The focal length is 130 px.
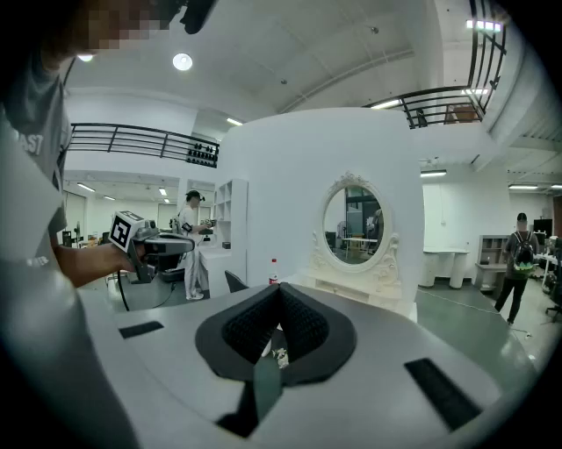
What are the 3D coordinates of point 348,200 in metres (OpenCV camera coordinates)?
(0.495, -0.156, 0.918)

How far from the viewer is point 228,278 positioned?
1103 mm

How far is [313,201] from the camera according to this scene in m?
1.106

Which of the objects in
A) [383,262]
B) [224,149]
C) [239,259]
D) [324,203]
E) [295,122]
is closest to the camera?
[383,262]

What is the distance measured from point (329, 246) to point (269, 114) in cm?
580.0

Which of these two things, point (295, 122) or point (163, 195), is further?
point (163, 195)

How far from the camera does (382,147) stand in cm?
69.7

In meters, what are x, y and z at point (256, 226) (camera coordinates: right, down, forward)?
(-0.334, 0.073, 1.800)

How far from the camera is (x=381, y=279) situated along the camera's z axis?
0.684 m

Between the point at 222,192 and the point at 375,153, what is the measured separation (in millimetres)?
2256

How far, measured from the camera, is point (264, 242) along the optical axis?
5.423 feet

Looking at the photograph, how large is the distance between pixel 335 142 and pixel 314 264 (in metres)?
1.026

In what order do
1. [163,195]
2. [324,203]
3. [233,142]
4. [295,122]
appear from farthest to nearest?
[163,195]
[233,142]
[295,122]
[324,203]

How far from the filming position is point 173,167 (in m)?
2.839

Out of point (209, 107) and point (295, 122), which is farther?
point (209, 107)

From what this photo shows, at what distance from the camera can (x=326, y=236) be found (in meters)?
1.041

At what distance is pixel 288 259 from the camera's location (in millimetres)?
1317

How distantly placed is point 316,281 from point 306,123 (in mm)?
1489

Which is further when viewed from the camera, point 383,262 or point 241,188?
point 241,188

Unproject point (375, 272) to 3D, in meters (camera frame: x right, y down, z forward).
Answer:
(0.603, 0.327, 0.719)

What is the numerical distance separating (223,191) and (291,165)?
4.728 feet

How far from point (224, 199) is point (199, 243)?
128.5 cm

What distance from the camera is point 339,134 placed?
921 millimetres
